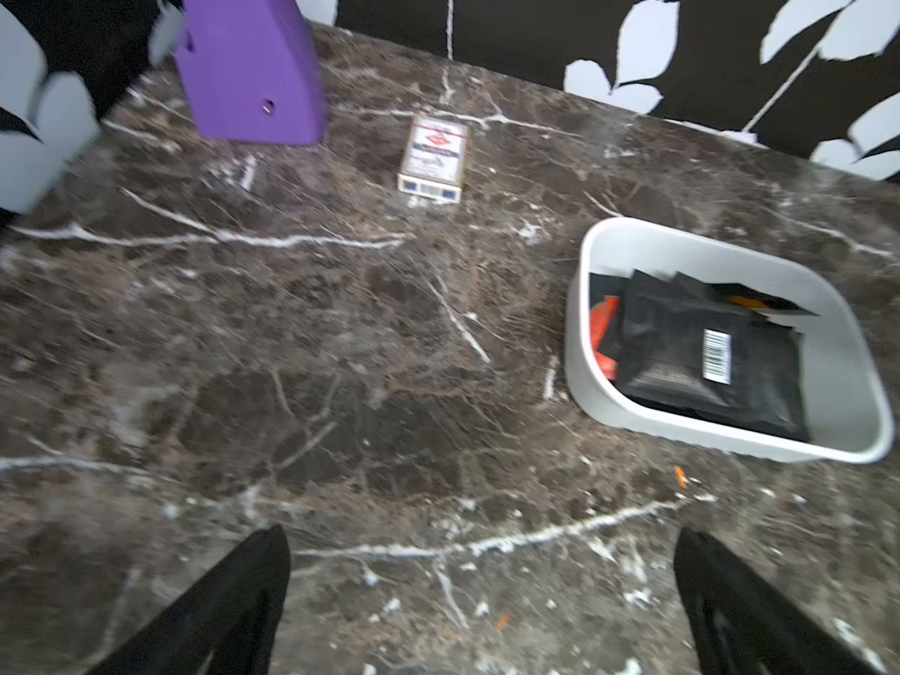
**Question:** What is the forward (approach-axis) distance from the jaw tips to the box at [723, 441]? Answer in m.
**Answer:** Roughly 0.150 metres ahead of the tips.

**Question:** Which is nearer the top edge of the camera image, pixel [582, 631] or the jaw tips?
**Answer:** The jaw tips are closer to the top edge than pixel [582, 631].

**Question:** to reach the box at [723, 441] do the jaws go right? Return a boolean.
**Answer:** true

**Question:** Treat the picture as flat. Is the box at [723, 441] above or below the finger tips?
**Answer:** In the picture, the box at [723, 441] is above the finger tips.

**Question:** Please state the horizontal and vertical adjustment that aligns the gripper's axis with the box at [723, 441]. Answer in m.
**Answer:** The gripper should go 0.166 metres right and 0.100 metres down.

